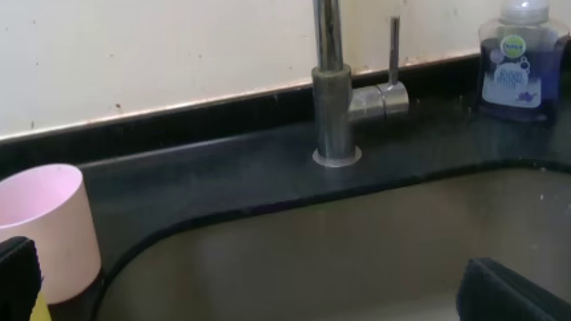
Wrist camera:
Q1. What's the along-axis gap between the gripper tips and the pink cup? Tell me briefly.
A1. Estimated 7.7 inches.

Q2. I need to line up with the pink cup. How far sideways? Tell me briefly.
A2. 7.0 inches left, roughly.

